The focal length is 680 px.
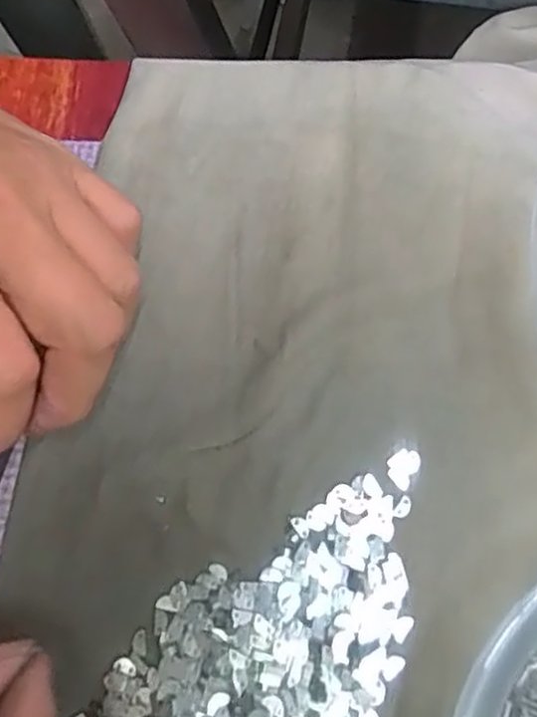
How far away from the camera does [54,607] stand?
0.21 meters

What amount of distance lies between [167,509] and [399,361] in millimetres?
82

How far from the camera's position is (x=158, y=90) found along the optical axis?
0.824 ft

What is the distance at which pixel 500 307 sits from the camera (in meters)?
0.22

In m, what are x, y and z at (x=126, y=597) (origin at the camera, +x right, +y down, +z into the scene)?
(-0.039, 0.064, 0.214)

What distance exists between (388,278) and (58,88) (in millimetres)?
153

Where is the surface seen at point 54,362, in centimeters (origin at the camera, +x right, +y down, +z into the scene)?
(-5.4, -0.1, 18.3)

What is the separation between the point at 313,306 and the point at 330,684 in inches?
4.10

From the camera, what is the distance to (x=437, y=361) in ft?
0.72

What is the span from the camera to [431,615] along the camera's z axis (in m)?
0.21

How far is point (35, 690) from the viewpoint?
18.7 centimetres

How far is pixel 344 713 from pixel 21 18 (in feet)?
1.04

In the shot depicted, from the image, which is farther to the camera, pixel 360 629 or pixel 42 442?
pixel 42 442

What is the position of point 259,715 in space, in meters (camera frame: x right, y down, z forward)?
(-0.001, 0.089, 0.200)

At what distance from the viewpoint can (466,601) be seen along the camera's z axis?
0.674 feet

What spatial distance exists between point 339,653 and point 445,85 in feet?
0.63

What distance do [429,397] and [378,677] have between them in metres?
0.08

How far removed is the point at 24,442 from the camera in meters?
0.22

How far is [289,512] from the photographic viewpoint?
213 millimetres
